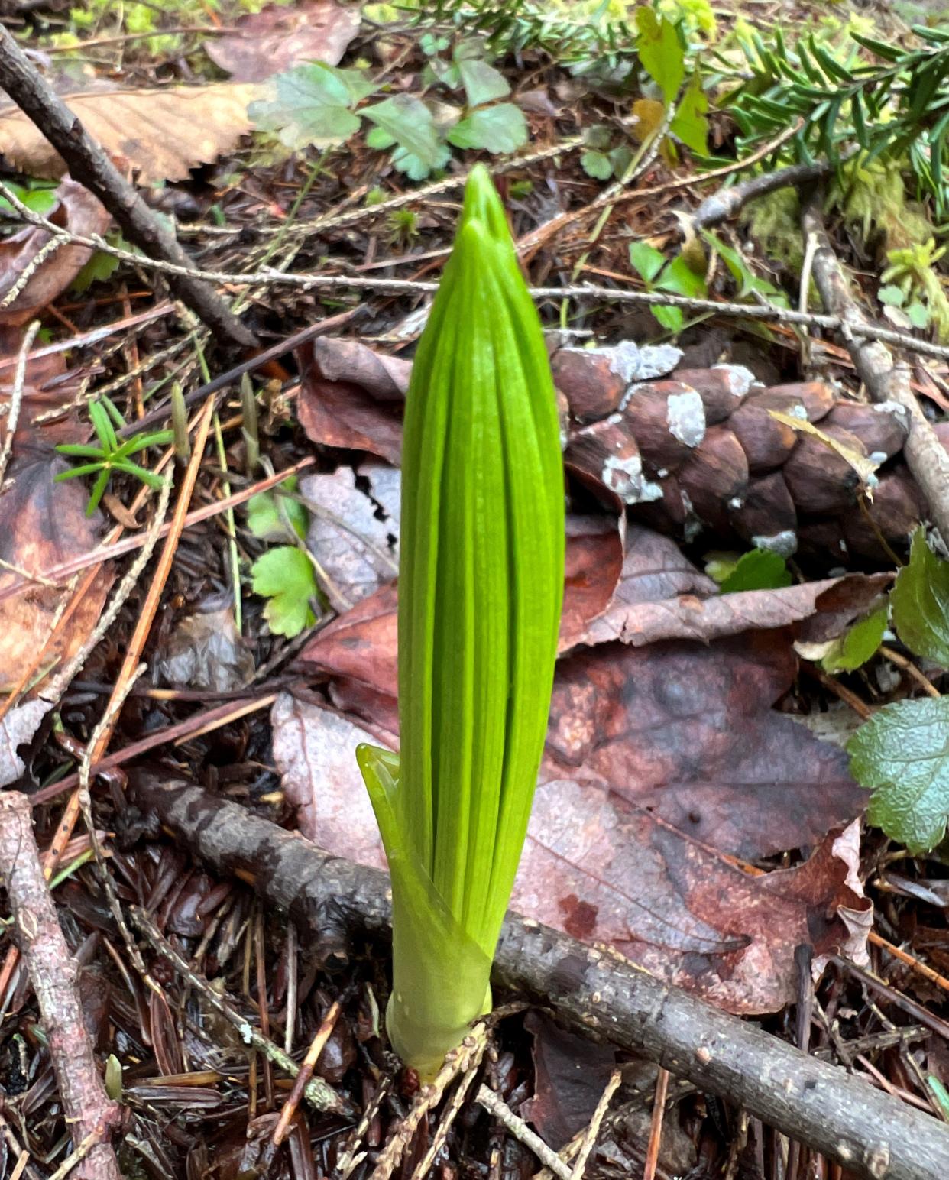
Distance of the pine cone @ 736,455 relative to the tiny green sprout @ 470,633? 0.099 metres
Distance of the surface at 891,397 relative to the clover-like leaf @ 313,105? 0.129 metres
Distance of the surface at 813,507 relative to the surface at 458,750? 0.103 metres
